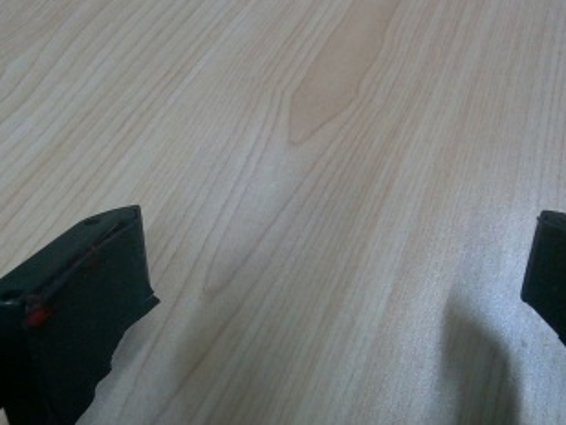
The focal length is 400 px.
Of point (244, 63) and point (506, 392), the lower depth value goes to point (506, 392).
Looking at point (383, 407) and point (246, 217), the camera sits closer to point (383, 407).
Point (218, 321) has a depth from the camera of 110 mm.
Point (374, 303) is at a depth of 110 mm.
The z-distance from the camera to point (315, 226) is 123 mm.
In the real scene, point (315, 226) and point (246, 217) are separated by 22 mm, point to point.
